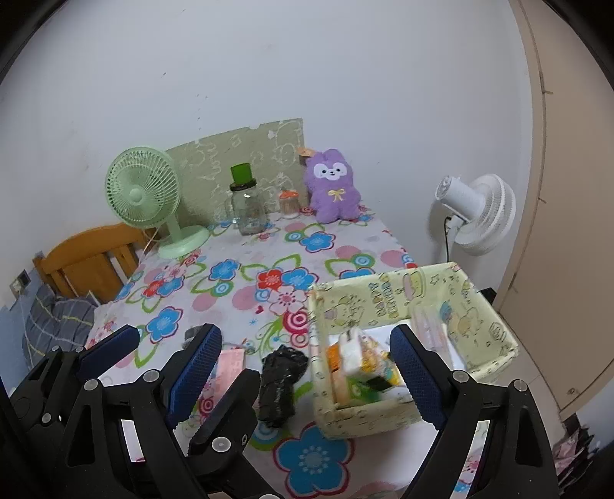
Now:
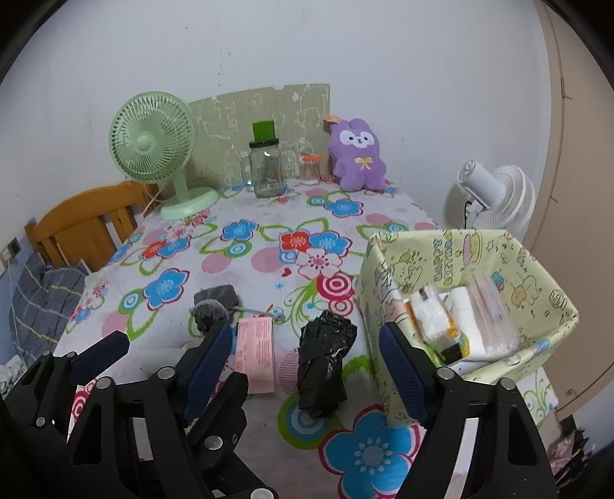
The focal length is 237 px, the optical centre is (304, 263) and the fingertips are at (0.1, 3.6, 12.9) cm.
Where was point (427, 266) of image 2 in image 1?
[367, 305]
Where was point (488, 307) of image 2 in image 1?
[423, 340]
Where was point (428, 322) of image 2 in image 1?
[347, 359]
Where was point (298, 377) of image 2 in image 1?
[259, 396]
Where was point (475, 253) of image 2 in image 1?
[418, 288]
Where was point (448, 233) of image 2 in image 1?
[384, 276]
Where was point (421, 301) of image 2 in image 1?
[345, 341]
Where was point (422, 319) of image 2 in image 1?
[343, 357]
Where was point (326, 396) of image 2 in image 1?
[277, 412]
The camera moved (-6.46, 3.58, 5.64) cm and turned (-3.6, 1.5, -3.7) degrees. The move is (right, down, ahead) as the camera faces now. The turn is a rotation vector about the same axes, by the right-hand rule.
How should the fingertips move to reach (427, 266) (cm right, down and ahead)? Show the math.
Same point in image 1: (367, 305)
Lens distortion: too large to triangulate
Estimated depth: about 23.3 cm
Right of the camera: about 13.3 cm
Down from the camera: about 0.3 cm
Offset = (right, down, depth) - fingertips = (13.3, 0.3, 23.3) - (0.1, 3.6, 12.9) = (13.2, -3.3, 10.4) cm
Between the fingers? no
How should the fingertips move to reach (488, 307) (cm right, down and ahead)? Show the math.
Same point in image 1: (423, 340)
Lens distortion: too large to triangulate
Estimated depth: about 18.6 cm
Right of the camera: about 18.8 cm
Down from the camera: about 4.5 cm
Offset = (right, down, depth) - fingertips = (18.8, 4.5, 18.6) - (0.1, 3.6, 12.9) = (18.7, 0.9, 5.7) cm
Between the fingers? no
